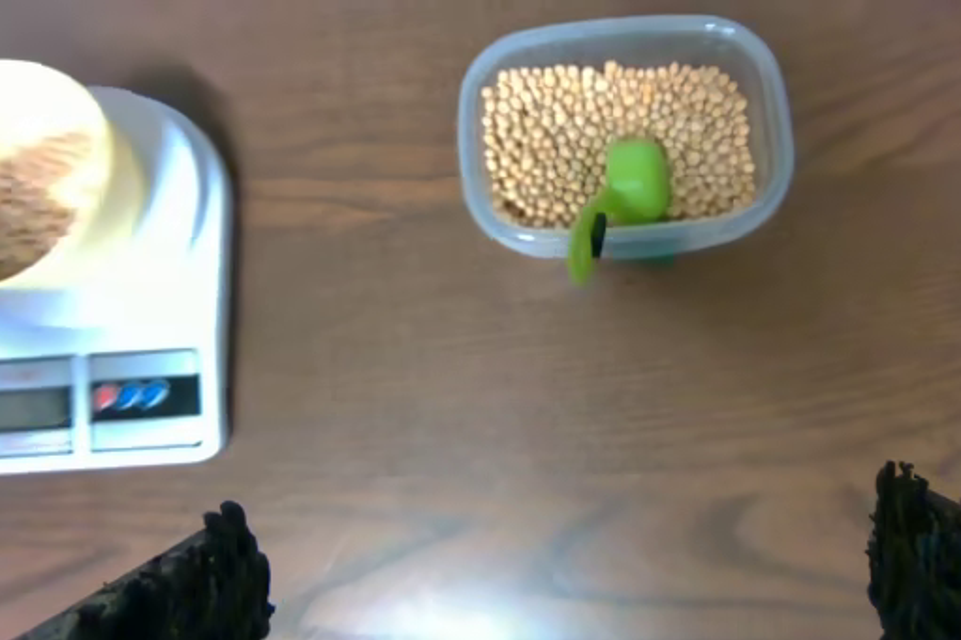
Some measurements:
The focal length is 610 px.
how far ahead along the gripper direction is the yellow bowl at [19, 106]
About 26.8 cm.
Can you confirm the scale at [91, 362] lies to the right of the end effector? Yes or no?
No.
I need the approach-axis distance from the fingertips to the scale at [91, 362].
About 22.8 cm.
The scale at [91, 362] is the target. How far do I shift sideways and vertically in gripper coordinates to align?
25.8 cm to the left, then 8.6 cm down.
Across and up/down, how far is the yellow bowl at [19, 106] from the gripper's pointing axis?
28.2 cm to the left, then 4.7 cm up.
